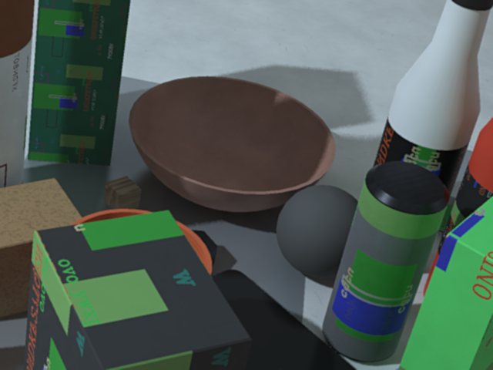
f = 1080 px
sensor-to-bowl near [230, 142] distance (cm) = 90
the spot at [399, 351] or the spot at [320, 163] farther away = spot at [320, 163]
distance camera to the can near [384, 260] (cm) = 67
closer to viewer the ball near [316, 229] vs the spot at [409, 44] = ball near [316, 229]
